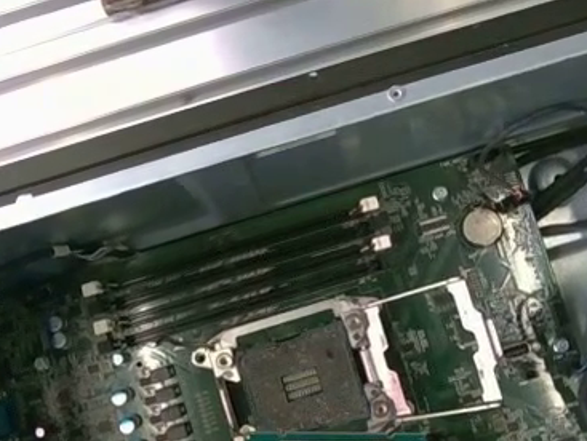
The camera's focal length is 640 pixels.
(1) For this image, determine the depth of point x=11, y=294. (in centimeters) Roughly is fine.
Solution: 33cm.
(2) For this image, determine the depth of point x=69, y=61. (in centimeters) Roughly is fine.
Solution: 38cm.
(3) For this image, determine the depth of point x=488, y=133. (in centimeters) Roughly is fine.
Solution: 31cm.
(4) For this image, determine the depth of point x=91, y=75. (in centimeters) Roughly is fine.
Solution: 38cm.
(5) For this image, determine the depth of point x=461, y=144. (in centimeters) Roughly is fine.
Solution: 32cm.
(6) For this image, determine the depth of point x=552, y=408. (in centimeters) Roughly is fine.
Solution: 32cm.
